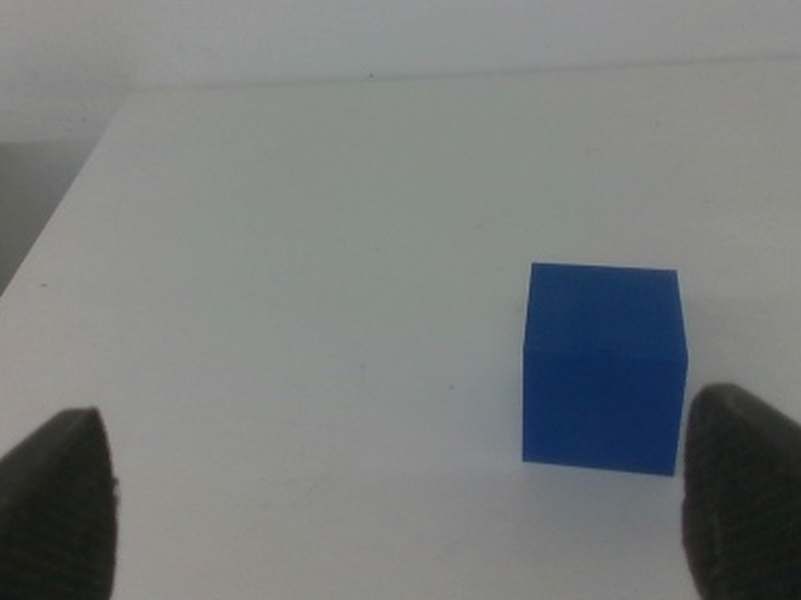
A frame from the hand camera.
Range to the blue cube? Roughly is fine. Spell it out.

thirty centimetres

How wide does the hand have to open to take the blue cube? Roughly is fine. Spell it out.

five centimetres

